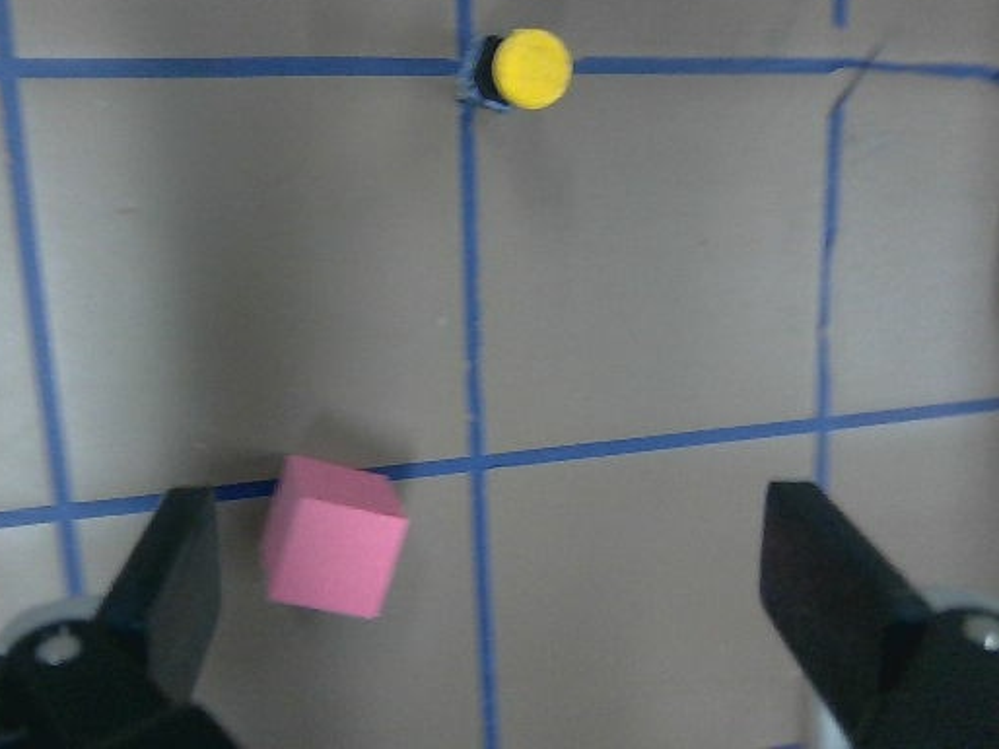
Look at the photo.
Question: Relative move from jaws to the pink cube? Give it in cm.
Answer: left: 6.3, then down: 15.2, then forward: 28.7

